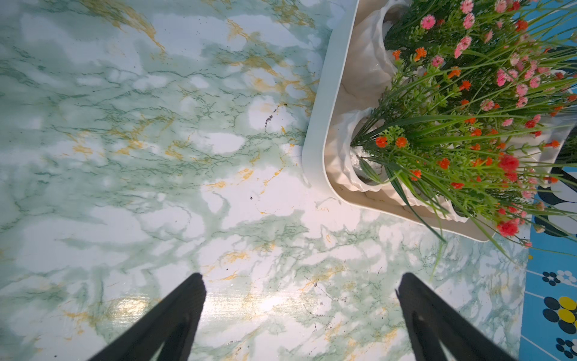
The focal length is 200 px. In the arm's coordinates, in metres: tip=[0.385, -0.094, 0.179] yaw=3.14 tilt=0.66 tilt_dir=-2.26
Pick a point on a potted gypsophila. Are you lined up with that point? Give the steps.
Potted gypsophila: at (479, 84)
Spot straight below the gripper: (238, 218)
Error right in the picture: about 0.213 m
Error up in the picture: about 0.132 m
Picture right, in the arm's axes = (cos(yaw), sin(yaw)) = (cos(3.14), sin(3.14)) = (-1.000, 0.002)
Picture up, in the arm's axes = (-sin(yaw), cos(yaw)) = (-0.002, -1.000)
Move = error right * picture right + error up * picture up = 0.213 * (-1.000, 0.002) + 0.132 * (-0.002, -1.000) = (-0.213, -0.132) m
Target = tip + move = (0.385, -0.094) + (-0.213, -0.132) = (0.172, -0.226) m
Length of the move = sqrt((-0.213)^2 + (-0.132)^2) = 0.251 m
Lined up (within 0.02 m)? 0.251 >= 0.02, so no
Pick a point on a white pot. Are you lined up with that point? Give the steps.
White pot: at (369, 72)
Spot straight below the gripper: (238, 218)
Error right in the picture: about 0.145 m
Error up in the picture: about 0.166 m
Picture right, in the arm's axes = (cos(yaw), sin(yaw)) = (cos(3.14), sin(3.14)) = (-1.000, 0.002)
Picture up, in the arm's axes = (-sin(yaw), cos(yaw)) = (-0.002, -1.000)
Move = error right * picture right + error up * picture up = 0.145 * (-1.000, 0.002) + 0.166 * (-0.002, -1.000) = (-0.145, -0.166) m
Target = tip + move = (0.385, -0.094) + (-0.145, -0.166) = (0.240, -0.260) m
Length of the move = sqrt((-0.145)^2 + (-0.166)^2) = 0.220 m
Lined up (within 0.02 m)? 0.220 >= 0.02, so no
